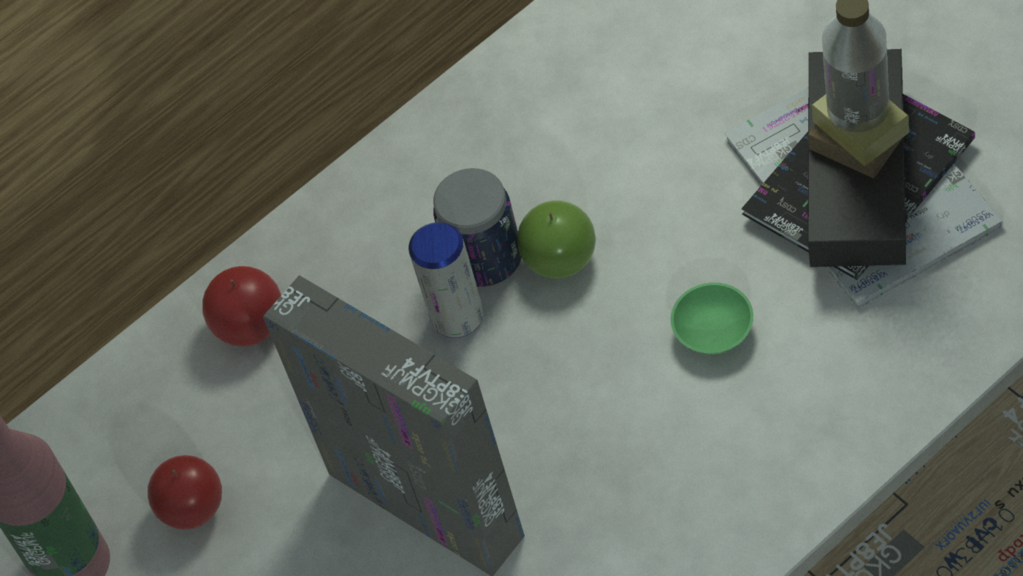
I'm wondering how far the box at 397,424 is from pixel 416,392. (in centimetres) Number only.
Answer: 7
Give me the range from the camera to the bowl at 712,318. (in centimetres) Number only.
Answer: 259
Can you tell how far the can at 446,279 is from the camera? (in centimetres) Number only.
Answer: 254
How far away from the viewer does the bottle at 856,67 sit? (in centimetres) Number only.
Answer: 246
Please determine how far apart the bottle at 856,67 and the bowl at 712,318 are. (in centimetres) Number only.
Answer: 30
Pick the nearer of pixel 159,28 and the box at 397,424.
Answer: box at 397,424
